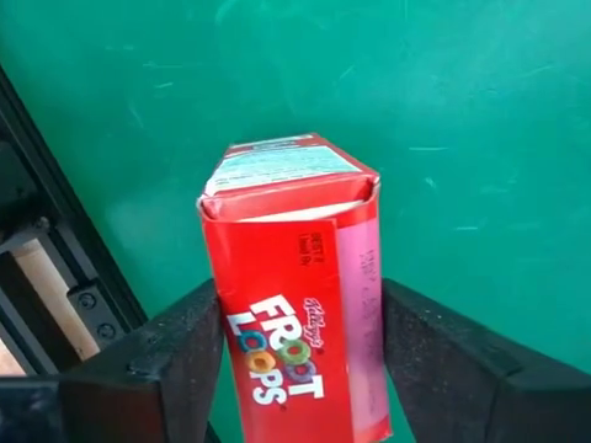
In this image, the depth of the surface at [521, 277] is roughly 23 cm.
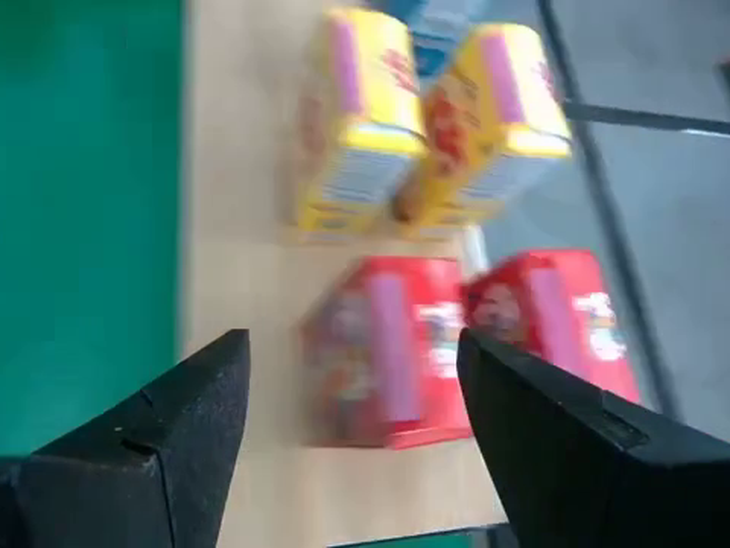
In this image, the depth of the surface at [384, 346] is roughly 18 cm.
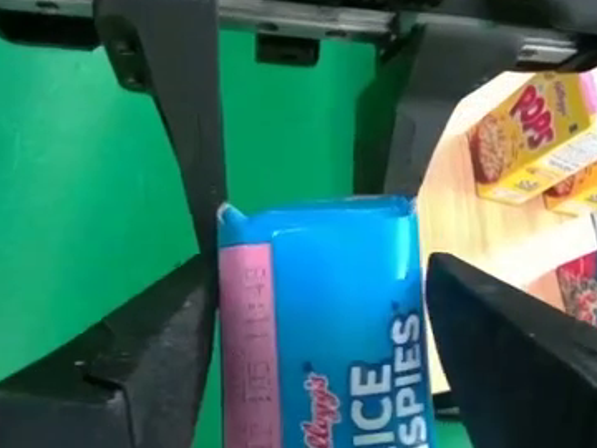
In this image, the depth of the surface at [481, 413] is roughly 9 cm.
